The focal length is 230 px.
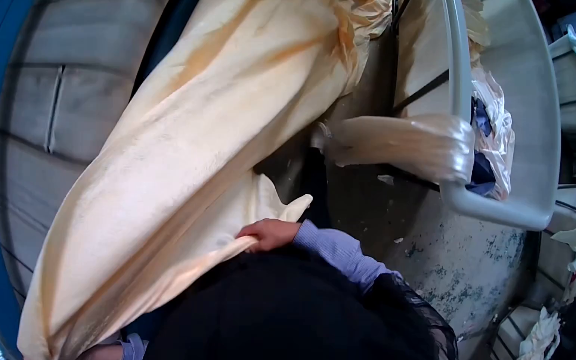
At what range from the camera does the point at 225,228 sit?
49.4cm

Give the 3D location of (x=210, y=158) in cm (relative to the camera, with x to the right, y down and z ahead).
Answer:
(-11.4, -3.1, 32.2)

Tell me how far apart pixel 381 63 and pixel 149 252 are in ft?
4.206

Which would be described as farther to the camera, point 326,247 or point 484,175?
point 484,175

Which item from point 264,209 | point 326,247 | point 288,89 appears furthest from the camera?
point 264,209

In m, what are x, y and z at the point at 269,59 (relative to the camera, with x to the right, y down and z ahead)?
(-0.045, -0.309, 0.533)

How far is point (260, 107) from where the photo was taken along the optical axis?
0.444 m

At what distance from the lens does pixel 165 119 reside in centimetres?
30.0

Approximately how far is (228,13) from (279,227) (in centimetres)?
55.4

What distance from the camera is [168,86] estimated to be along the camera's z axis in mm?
347

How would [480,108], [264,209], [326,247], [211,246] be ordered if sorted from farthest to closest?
1. [480,108]
2. [264,209]
3. [211,246]
4. [326,247]

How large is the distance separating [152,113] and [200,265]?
0.273 meters

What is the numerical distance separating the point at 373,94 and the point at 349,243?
940 mm

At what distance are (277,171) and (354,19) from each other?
1027mm

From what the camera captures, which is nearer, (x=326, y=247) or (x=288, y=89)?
(x=326, y=247)

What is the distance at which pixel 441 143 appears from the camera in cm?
40.4

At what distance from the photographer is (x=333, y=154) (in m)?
1.162

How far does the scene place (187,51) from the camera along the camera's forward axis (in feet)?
1.272

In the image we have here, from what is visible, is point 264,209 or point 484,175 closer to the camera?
point 264,209

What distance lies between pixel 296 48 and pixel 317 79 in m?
0.385

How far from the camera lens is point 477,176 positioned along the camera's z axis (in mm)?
698

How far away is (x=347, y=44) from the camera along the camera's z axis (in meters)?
1.066

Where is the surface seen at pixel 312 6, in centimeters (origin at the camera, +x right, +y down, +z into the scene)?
(10.1, -65.0, 68.2)
